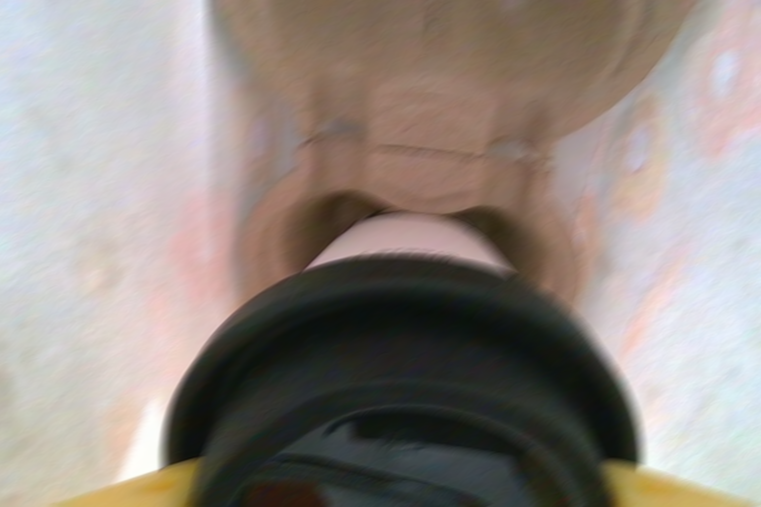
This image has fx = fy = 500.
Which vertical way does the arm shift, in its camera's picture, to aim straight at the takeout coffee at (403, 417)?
up

